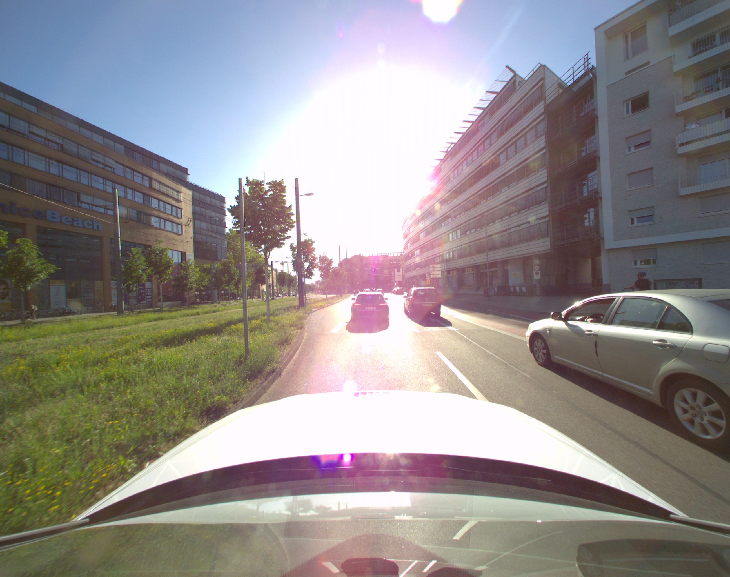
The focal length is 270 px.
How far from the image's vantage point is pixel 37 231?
103ft

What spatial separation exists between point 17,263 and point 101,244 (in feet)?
56.9

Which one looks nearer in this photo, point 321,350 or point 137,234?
point 321,350

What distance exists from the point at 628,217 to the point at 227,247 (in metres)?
79.8

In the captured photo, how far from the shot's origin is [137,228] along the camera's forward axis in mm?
43387

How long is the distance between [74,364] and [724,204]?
31.6m

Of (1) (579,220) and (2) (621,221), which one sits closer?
(2) (621,221)

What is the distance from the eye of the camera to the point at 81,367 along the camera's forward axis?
5428mm

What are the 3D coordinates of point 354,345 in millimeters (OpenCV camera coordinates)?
(-417, 1571, 7425)

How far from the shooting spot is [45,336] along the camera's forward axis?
41.8 ft

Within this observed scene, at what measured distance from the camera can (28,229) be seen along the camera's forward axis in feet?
100

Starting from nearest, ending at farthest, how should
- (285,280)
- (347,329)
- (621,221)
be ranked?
(347,329), (621,221), (285,280)

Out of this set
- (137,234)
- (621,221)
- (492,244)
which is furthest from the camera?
(137,234)

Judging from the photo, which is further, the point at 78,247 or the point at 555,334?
the point at 78,247

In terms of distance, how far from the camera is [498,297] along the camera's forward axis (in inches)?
1192

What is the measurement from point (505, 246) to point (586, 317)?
31060 mm

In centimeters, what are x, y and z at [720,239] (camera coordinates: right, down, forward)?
(2283, -307, 1781)

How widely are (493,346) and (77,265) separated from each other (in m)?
49.9

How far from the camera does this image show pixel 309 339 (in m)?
8.60

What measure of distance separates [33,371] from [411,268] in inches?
2760

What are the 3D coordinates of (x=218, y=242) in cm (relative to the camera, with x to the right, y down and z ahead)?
(-3734, -1068, 6715)

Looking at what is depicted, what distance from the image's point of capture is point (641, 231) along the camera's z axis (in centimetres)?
2025

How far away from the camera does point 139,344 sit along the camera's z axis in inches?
308
